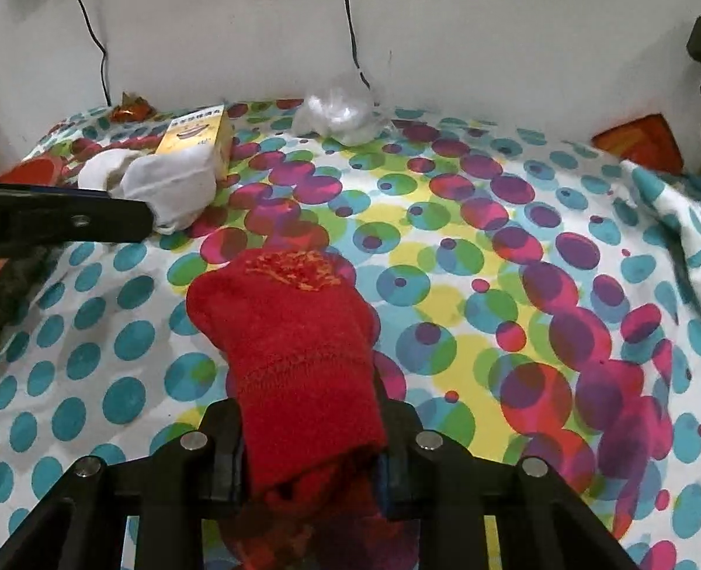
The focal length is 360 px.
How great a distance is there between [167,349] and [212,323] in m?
0.06

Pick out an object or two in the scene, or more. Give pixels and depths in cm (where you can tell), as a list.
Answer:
- white socks (159, 188): 17.3 cm
- orange packet (638, 144)
- rolled red sock (299, 352): 8.6 cm
- dotted tablecloth (486, 305): 15.4 cm

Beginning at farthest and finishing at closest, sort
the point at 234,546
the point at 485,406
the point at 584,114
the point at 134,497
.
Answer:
the point at 584,114, the point at 485,406, the point at 234,546, the point at 134,497

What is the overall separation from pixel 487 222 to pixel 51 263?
0.30 m

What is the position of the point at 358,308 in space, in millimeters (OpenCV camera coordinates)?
(3, 8, 115)

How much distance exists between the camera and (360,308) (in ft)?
0.38

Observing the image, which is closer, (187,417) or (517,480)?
(517,480)

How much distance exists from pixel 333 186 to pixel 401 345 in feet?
0.39

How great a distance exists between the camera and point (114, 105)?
15.41 inches

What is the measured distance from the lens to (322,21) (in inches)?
9.79

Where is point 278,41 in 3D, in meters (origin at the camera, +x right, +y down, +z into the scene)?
(-0.061, -0.227, 0.274)

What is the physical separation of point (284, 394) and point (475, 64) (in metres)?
0.28

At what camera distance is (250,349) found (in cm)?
8.9

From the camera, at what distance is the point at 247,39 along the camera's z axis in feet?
0.91

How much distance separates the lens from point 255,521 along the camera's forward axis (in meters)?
0.10

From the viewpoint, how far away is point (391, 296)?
0.16 metres

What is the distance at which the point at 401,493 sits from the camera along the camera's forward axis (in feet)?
0.22

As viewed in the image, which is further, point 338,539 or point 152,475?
point 338,539
